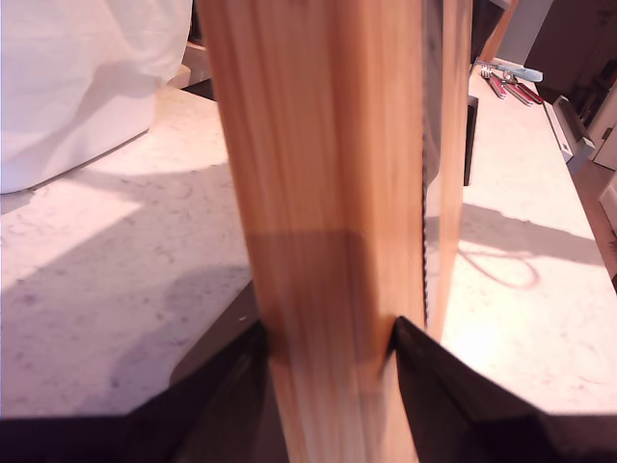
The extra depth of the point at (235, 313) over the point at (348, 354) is 14.7 cm.
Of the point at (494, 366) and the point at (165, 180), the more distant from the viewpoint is the point at (165, 180).
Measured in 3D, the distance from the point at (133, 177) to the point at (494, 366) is 29.7 cm.
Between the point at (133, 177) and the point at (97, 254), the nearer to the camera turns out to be the point at (97, 254).
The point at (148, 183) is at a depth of 34.8 cm.
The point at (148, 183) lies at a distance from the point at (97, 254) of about 9.4 cm.
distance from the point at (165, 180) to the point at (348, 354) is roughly 29.3 cm
